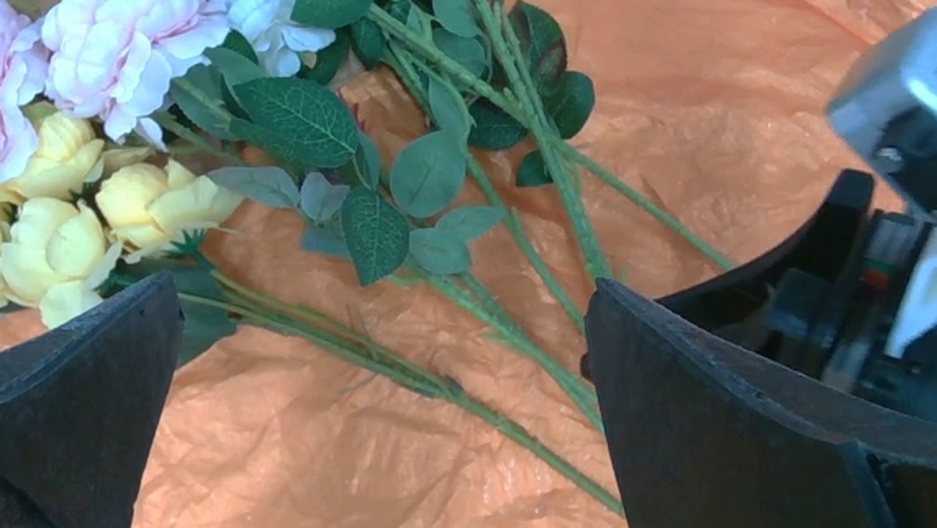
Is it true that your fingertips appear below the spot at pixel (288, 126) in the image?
yes
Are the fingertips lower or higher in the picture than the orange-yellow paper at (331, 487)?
higher
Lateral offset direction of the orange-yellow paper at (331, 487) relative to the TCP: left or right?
left
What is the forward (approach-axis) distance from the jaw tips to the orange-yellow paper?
24 millimeters
